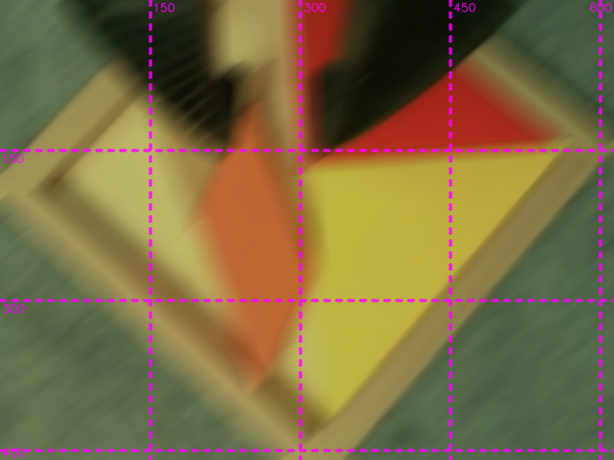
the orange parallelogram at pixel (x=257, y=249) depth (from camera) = 15cm
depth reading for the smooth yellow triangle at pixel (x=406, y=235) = 15cm
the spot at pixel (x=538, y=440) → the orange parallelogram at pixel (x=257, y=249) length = 9cm
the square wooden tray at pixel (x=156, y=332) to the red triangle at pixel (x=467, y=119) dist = 10cm
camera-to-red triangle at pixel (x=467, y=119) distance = 15cm
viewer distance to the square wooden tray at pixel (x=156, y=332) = 14cm
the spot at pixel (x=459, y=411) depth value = 15cm
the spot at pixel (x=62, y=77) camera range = 16cm
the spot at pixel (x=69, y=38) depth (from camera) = 16cm
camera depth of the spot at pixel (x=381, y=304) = 14cm
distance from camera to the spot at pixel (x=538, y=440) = 15cm
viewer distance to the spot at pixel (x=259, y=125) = 16cm
